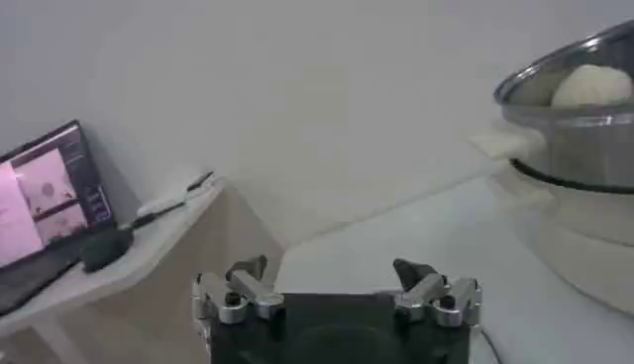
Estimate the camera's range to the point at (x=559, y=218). approx. 32.6 cm
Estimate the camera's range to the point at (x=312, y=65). approx. 63.5 cm
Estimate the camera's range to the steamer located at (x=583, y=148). approx. 26.7 cm
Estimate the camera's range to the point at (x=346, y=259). approx. 62.3 cm
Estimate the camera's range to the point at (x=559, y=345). approx. 32.0 cm
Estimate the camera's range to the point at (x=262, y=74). approx. 65.0 cm
